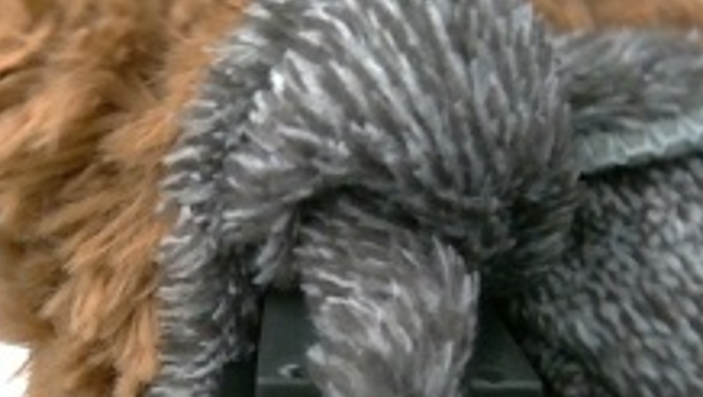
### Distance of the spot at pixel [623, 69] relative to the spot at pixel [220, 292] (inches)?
Approximately 2.4in.

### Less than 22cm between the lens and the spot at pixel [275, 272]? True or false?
True

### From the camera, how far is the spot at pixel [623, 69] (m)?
Looks like 0.098m.

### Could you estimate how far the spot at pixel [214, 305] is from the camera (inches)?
Somewhere near 3.5in.

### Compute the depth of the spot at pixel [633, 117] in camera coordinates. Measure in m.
Estimated at 0.095m.

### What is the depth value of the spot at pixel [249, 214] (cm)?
Estimated at 8.4cm.

